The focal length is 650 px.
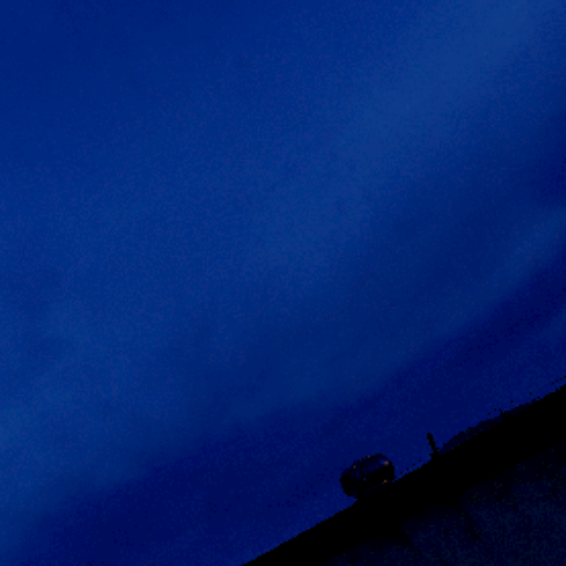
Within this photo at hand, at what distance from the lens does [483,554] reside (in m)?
4.11

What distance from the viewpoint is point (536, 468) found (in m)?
4.02

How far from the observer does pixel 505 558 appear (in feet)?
13.2

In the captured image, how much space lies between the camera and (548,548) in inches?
154

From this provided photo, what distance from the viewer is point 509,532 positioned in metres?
4.05

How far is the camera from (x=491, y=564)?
408 cm

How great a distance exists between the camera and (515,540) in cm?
402

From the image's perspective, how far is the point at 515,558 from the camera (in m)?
4.01
